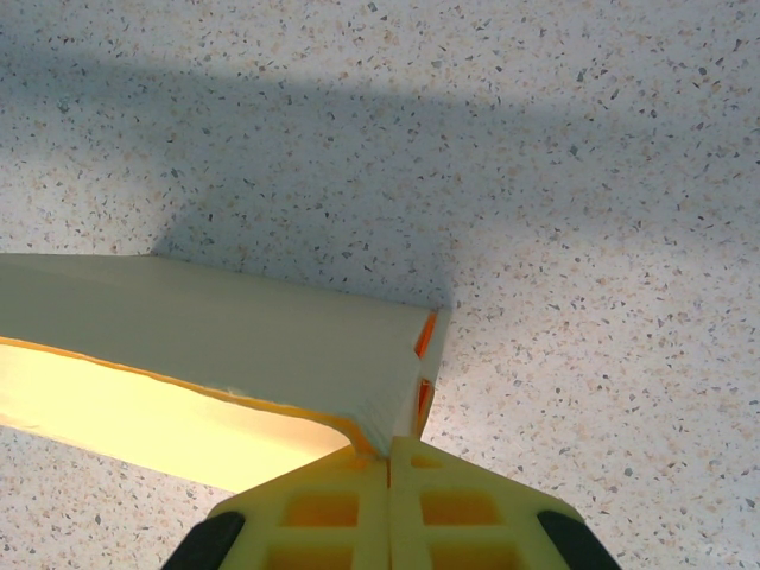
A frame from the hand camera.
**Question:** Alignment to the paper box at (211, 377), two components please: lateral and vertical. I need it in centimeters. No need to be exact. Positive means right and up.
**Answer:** [-4, 1]

